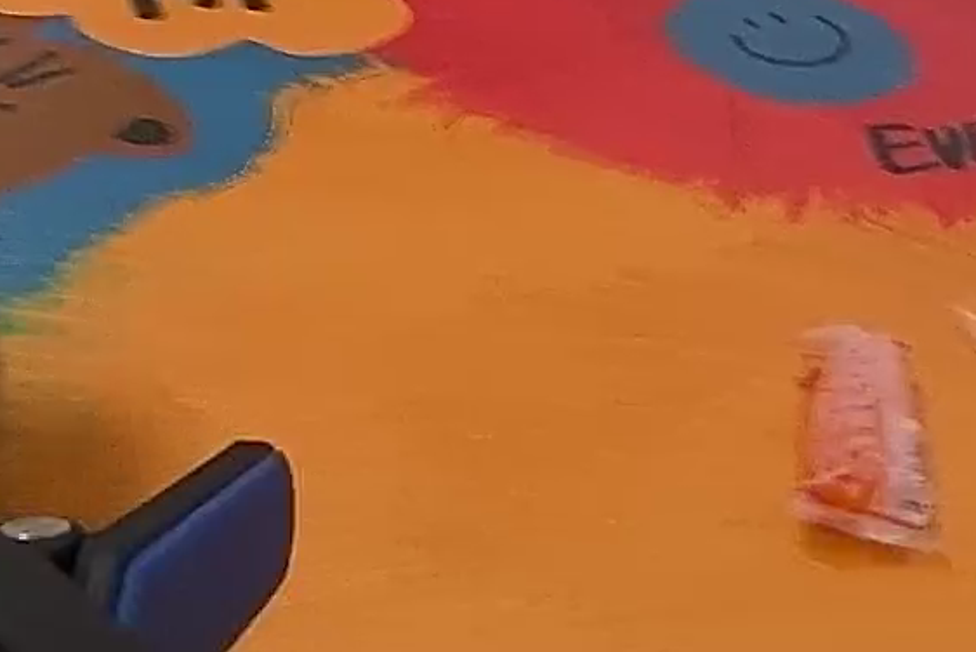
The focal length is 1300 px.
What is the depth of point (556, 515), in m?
0.291
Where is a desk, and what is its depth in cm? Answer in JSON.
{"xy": [521, 379], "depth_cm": 32.6}
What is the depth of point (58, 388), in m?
0.290
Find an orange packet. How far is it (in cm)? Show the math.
Pixel: (863, 423)
Opposite edges: (799, 435), (926, 440)
Size in pixels = √((926 − 799)² + (440 − 435)²) = 127 px
Actual size ≈ 3.0 cm
Depth = focal length × actual size / size in pixels = 1300 × 3.0 / 127 = 30.7 cm
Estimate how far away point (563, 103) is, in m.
0.431
